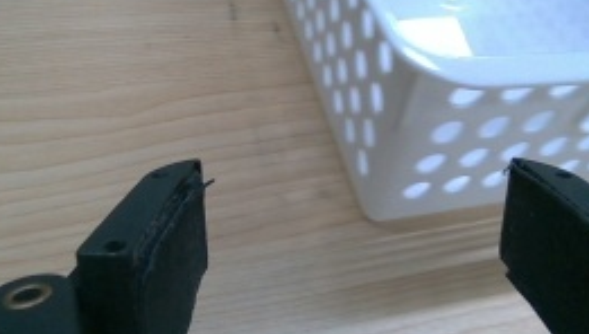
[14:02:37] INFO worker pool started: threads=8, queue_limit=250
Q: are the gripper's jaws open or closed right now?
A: they're open, with a wide gap between them.
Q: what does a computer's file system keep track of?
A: where files are stored on a drive
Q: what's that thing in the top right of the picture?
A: it's a white plastic basket with oval holes in its sides.
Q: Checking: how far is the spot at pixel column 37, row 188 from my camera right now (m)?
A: 0.181
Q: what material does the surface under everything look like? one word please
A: wood
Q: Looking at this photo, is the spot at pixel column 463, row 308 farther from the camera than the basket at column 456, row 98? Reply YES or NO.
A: YES
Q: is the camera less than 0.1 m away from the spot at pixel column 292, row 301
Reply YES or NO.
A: NO
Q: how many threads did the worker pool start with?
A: 8 threads
